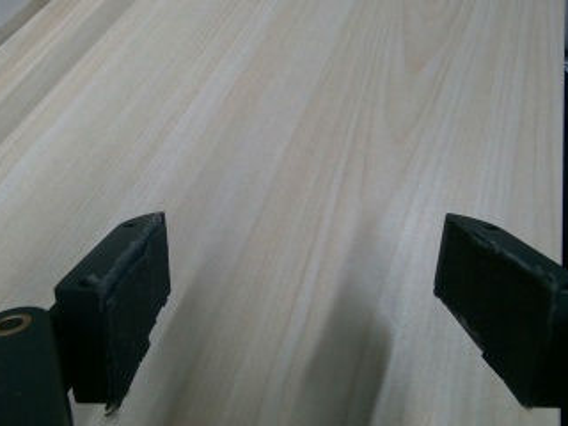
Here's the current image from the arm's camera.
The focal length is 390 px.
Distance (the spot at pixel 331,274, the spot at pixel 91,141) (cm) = 9.6
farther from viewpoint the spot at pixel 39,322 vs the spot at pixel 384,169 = spot at pixel 384,169
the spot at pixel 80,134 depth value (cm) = 13.5
